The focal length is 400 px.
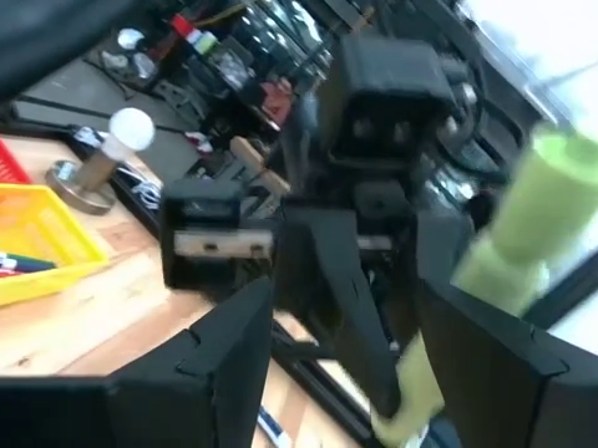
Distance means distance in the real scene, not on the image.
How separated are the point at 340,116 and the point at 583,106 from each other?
4.34 metres

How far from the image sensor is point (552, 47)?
136.68 inches

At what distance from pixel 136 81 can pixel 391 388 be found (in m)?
4.46

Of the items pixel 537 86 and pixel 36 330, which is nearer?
pixel 36 330

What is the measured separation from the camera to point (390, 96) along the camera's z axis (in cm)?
16.5

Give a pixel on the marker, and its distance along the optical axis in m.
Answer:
(273, 429), 0.498 m

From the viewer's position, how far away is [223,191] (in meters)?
0.19

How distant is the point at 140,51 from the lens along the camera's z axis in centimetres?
397.0

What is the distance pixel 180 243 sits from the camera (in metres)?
0.19

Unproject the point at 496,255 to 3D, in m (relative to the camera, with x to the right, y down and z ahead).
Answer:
(0.045, 0.007, 0.090)

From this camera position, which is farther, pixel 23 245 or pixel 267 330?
pixel 23 245

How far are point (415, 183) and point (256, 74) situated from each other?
13.087 feet

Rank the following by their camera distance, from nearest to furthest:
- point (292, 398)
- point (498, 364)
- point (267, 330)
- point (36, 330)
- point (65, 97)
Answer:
point (498, 364), point (267, 330), point (36, 330), point (292, 398), point (65, 97)

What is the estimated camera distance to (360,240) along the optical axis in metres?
0.18

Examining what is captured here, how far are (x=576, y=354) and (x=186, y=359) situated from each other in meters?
0.06

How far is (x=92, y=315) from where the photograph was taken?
0.44 meters

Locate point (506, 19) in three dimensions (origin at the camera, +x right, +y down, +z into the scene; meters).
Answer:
(1.918, -1.894, 3.647)

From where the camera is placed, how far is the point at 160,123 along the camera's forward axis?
3877 millimetres
